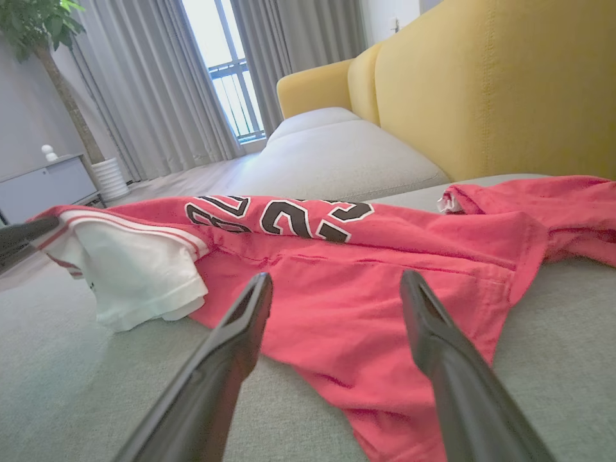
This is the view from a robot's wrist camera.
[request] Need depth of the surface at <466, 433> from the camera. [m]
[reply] 0.054 metres
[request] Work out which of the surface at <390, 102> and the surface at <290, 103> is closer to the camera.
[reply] the surface at <390, 102>
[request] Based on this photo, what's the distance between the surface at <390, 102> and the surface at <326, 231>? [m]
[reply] 1.141 metres
